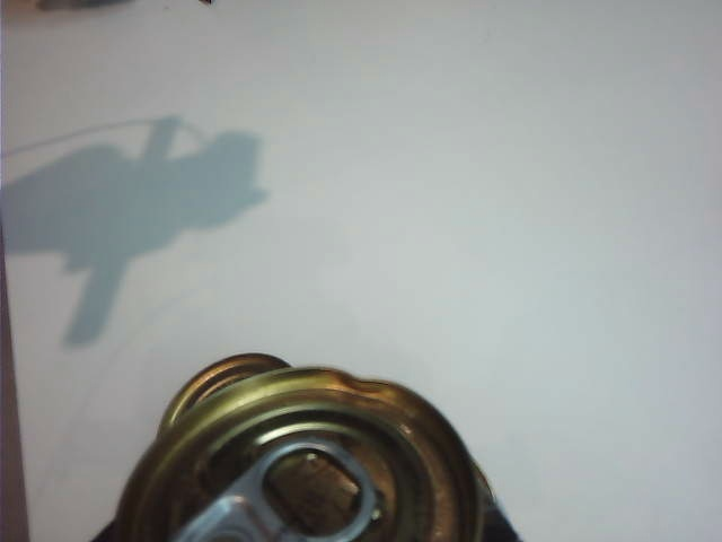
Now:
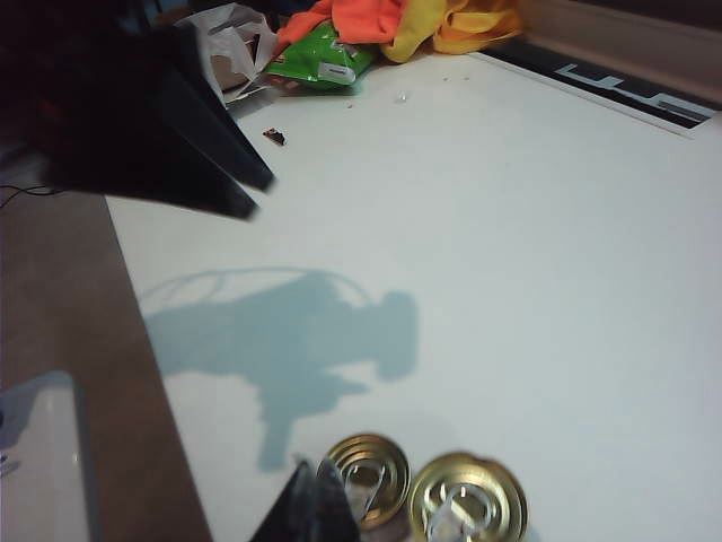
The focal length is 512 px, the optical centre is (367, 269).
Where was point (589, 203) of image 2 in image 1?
[604, 53]
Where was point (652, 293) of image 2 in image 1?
[693, 160]
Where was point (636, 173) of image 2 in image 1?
[667, 16]
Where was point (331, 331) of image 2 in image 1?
[240, 223]
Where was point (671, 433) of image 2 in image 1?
out of view
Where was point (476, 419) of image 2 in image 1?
[431, 336]
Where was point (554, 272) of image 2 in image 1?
[553, 139]
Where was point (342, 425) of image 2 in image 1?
[239, 347]
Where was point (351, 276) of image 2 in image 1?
[276, 153]
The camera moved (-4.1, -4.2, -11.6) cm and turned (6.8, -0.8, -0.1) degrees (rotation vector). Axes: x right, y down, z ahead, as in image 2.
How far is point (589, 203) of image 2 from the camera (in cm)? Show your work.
In image 1: (604, 53)
Lens distortion: small
Corrected for the turn = (604, 53) rotated by (-6.8, 0.8, 0.1) degrees = (603, 121)
Disparity in y = 121 - 203 = -82 px
Pixels from centre = 121 - 269 = -148 px
Depth = (focal length · move down - pixels from centre · move ahead) / disparity = (512 · (-4.2) - (-148) · (-11.6)) / (-82) = (-2150.4 - 1716.8) / (-82) = -3867.2 / (-82) = 47.2 cm
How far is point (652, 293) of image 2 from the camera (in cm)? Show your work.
In image 1: (693, 160)
Lens distortion: small
Corrected for the turn = (693, 160) rotated by (-6.8, 0.8, 0.1) degrees = (697, 222)
Disparity in y = 222 - 293 = -71 px
Pixels from centre = 222 - 269 = -47 px
Depth = (focal length · move down - pixels from centre · move ahead) / disparity = (512 · (-4.2) - (-47) · (-11.6)) / (-71) = (-2150.4 - 545.2) / (-71) = -2695.6 / (-71) = 38.0 cm
